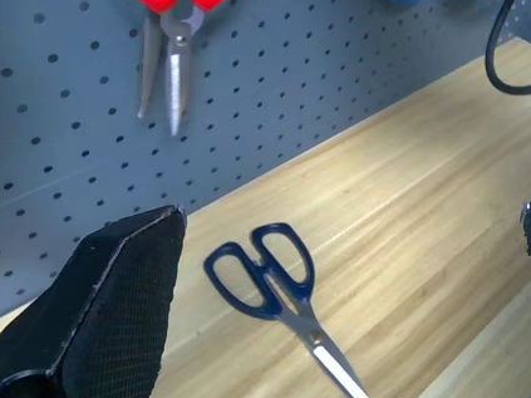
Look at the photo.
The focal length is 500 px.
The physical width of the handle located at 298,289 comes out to 0.037 m.
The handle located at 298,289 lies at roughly 0.385 m from the camera.
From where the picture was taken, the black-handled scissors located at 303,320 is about 0.367 m away.
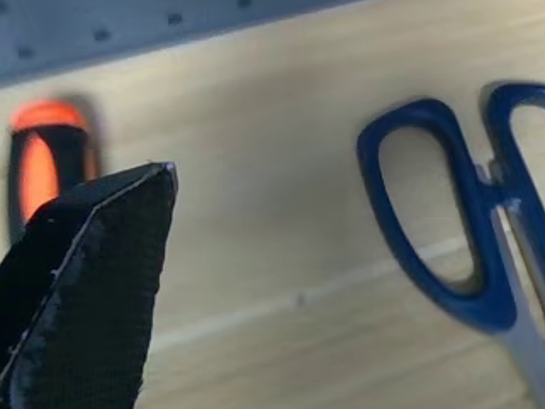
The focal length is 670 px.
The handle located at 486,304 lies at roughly 0.199 m from the camera.
